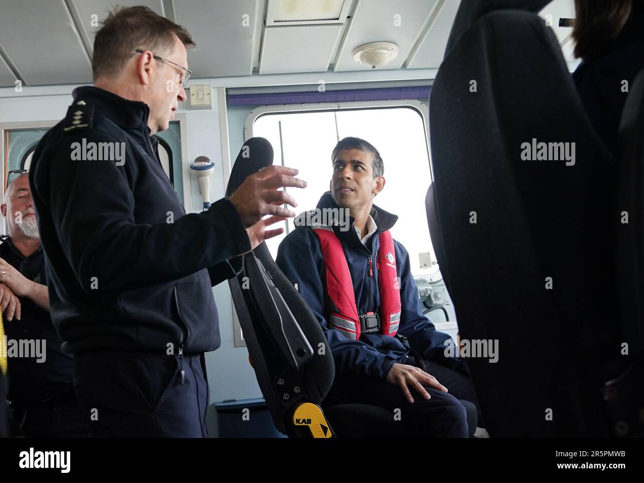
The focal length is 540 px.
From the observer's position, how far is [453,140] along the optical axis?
732 mm

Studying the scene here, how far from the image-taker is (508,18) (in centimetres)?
64

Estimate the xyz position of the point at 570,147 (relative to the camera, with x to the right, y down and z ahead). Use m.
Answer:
(0.29, -0.11, 0.62)

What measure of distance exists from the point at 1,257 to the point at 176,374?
74.1 inches

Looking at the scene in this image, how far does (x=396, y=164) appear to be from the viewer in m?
4.61

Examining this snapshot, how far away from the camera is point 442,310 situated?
14.2 feet

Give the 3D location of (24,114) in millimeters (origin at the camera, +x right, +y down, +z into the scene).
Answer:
(-2267, -968, 4083)

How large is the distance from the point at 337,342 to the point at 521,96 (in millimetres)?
1641

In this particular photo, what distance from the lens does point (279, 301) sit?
5.79 ft

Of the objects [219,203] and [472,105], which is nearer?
[472,105]

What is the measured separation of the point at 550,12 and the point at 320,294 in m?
2.74

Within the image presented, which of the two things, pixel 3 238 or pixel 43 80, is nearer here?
pixel 3 238

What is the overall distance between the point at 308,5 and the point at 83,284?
111 inches

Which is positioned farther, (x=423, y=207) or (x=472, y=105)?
(x=423, y=207)

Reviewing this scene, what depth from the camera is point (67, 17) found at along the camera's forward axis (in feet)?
10.8

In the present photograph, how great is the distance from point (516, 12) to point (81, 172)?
36.1 inches

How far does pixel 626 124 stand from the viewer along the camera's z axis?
600mm

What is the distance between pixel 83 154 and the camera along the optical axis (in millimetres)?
1180

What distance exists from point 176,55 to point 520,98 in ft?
4.05

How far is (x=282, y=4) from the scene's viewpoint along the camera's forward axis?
3373 millimetres

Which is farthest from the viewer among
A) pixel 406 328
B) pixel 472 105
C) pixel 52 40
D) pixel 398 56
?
pixel 398 56

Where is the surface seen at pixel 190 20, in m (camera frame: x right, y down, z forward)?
(-0.85, -1.42, 3.44)

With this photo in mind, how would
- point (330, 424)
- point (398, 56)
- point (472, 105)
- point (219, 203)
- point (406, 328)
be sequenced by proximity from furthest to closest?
point (398, 56)
point (406, 328)
point (330, 424)
point (219, 203)
point (472, 105)
